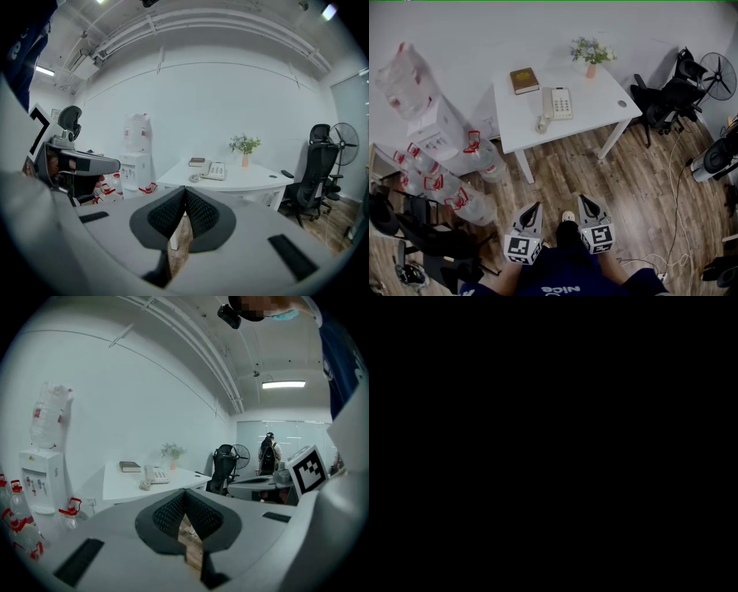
How far from the camera would you say the telephone at (154,475) is (feet)?
Answer: 1.8
Compare the depth of the point at (158,427) and the point at (195,366). Which is farther?
Answer: point at (195,366)
Give me the range from the camera to the point at (221,438). (in feet)
Answer: 8.5
